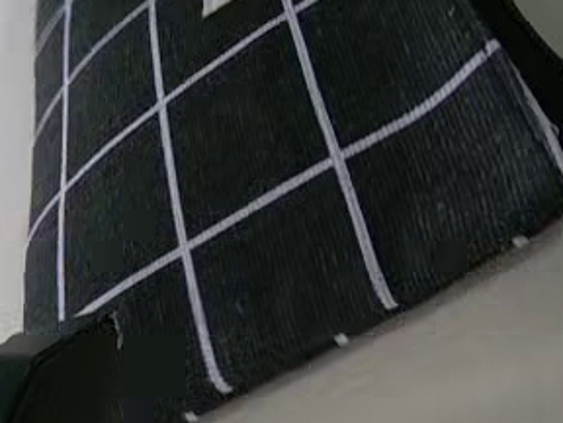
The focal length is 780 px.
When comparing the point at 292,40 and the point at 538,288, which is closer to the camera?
the point at 538,288

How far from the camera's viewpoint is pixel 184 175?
0.16 metres

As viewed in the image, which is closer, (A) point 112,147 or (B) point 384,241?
(B) point 384,241

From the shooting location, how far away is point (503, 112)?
12.6 centimetres

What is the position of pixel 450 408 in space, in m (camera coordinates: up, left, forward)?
(-0.030, -0.026, 0.116)

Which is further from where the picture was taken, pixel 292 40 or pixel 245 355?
pixel 292 40

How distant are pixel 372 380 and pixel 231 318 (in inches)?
1.22

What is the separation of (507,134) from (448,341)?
0.113 feet

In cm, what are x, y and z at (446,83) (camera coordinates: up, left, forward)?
(2.2, -2.8, 13.5)

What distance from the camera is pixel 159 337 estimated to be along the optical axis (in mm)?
152

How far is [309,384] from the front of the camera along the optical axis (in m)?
0.13

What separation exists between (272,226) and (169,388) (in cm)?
3.7

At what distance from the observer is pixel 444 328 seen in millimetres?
122

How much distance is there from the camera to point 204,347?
0.14 meters

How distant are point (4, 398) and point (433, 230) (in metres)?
0.08

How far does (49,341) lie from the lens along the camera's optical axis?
0.08 metres

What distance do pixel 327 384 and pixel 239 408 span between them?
1.9cm

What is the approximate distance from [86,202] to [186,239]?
3.7cm

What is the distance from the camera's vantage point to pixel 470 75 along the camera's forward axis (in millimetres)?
132

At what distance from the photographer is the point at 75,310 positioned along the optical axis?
16.8 centimetres

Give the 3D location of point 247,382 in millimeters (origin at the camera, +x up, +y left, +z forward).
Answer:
(-31, 6, 139)

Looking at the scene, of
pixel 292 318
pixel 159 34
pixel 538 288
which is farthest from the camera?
pixel 159 34

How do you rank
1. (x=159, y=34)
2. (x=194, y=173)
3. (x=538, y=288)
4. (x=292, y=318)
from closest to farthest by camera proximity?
(x=538, y=288) → (x=292, y=318) → (x=194, y=173) → (x=159, y=34)
